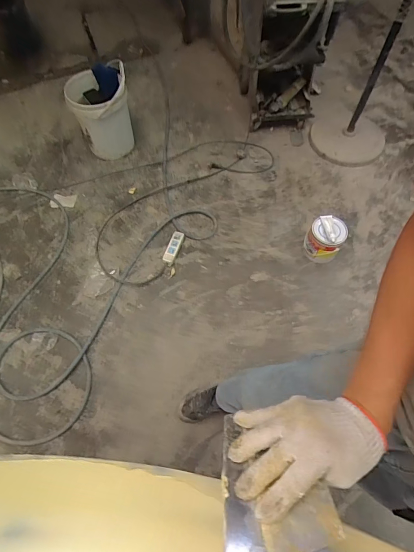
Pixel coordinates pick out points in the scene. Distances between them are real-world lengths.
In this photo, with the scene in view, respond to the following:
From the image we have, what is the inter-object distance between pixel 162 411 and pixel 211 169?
46.17 inches

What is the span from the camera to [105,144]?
1.595 meters

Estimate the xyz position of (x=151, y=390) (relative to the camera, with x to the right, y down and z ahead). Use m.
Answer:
(-0.215, 0.446, 1.272)

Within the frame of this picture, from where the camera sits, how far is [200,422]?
1.212 meters

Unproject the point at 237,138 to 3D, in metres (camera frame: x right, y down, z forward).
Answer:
(0.165, -0.746, 1.781)

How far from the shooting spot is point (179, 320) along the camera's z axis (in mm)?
1384

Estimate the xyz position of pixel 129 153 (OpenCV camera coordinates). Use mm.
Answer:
(-404, -641, 1708)

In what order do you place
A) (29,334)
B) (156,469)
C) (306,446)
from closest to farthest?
1. (306,446)
2. (156,469)
3. (29,334)

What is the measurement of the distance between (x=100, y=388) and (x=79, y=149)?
1224 millimetres

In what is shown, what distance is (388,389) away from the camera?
0.351m

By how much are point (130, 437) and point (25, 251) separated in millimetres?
946

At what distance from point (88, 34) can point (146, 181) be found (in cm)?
110.8

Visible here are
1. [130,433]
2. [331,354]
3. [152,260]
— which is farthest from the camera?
[152,260]

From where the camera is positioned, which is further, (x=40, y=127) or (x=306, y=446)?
(x=40, y=127)

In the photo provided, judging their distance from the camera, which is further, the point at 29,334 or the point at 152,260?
the point at 152,260

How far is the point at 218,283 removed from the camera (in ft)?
4.752

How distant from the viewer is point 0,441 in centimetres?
117.6

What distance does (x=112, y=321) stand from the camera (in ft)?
4.550

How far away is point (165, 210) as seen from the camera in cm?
159.2

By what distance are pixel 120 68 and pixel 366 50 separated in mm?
1623

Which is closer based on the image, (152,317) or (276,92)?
(152,317)

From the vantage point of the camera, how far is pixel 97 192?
1622 mm

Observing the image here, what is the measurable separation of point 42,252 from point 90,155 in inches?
22.45
